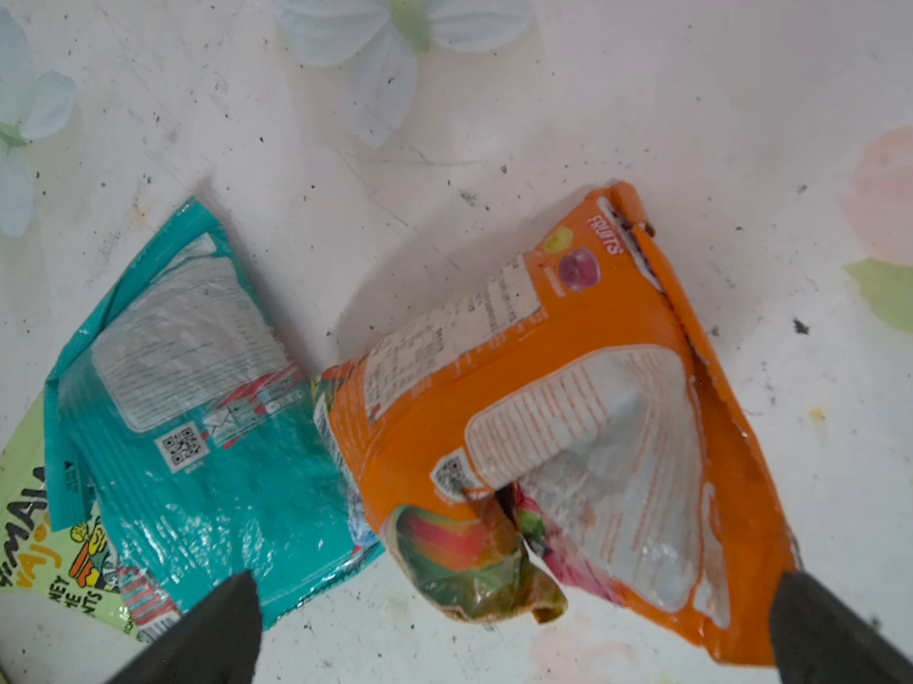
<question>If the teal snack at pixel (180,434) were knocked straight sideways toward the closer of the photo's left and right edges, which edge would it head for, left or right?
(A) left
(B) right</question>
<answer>A</answer>
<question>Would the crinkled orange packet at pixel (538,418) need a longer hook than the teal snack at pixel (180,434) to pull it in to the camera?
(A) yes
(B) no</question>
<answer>B</answer>
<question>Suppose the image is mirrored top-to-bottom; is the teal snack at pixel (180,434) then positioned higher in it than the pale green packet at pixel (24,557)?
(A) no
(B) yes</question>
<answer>A</answer>
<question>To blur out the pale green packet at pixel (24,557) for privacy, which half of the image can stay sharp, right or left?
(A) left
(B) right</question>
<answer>B</answer>
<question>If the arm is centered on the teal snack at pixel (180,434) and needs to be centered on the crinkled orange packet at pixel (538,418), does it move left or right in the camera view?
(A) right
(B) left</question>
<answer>A</answer>
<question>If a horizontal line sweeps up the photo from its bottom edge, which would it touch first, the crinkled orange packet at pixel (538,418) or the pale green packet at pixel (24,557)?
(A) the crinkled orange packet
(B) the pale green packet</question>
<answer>B</answer>
